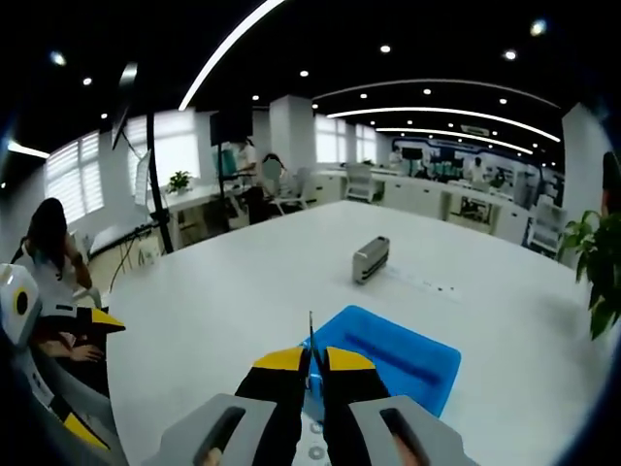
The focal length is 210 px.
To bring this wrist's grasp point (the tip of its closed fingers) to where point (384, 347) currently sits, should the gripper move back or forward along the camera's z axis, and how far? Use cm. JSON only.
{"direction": "forward", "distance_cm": 11.7}

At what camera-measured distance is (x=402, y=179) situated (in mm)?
2568

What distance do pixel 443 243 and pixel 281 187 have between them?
1914 millimetres

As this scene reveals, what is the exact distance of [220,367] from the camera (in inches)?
8.91

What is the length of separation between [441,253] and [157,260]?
2.756 feet

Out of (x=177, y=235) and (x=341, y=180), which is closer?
(x=177, y=235)

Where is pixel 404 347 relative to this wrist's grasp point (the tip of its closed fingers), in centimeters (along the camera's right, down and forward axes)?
(11.2, 6.4, 9.6)

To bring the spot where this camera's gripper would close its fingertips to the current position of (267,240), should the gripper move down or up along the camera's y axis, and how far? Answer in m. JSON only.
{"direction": "up", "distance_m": 0.087}

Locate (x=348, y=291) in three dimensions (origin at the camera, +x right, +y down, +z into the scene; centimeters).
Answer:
(6.9, 8.3, 38.5)

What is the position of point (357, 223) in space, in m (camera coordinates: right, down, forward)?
(0.168, -0.093, 0.758)

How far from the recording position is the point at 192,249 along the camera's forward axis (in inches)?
23.30

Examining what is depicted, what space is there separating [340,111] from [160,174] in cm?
470.7

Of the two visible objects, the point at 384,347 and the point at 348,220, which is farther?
the point at 348,220

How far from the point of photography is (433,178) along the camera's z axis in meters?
4.45

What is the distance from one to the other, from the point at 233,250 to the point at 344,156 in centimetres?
604.4

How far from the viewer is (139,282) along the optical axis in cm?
40.2

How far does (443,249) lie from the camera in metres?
0.53

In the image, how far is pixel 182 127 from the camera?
3094 mm

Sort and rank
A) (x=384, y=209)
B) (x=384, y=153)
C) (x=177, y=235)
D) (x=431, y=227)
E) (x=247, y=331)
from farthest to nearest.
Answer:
(x=384, y=153), (x=177, y=235), (x=384, y=209), (x=431, y=227), (x=247, y=331)

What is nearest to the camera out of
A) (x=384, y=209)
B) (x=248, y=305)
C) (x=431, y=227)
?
(x=248, y=305)

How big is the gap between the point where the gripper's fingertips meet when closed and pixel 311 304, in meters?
0.23

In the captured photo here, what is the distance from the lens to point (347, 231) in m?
0.69

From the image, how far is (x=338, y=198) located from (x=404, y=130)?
4083mm

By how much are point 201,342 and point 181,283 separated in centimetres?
20.7

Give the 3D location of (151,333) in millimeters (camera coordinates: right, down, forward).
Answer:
(-289, 152, 260)

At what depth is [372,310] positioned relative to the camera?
331mm

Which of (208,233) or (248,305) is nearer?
(248,305)
